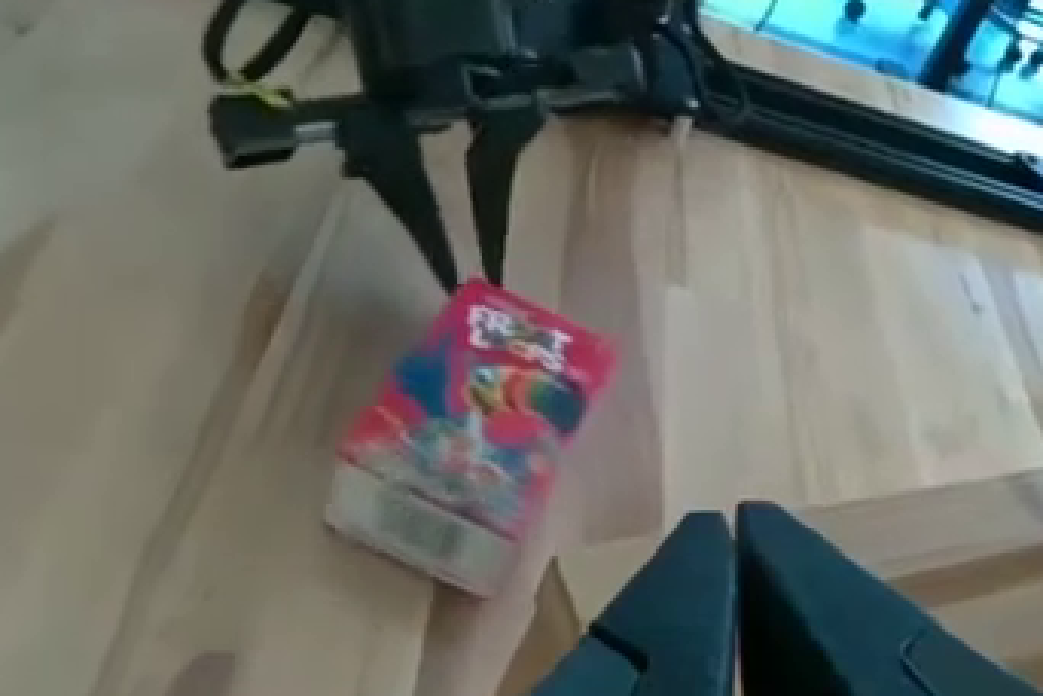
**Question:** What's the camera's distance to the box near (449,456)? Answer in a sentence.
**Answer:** The box near (449,456) sits 35.3cm from the camera.

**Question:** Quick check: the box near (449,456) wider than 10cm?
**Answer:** No.

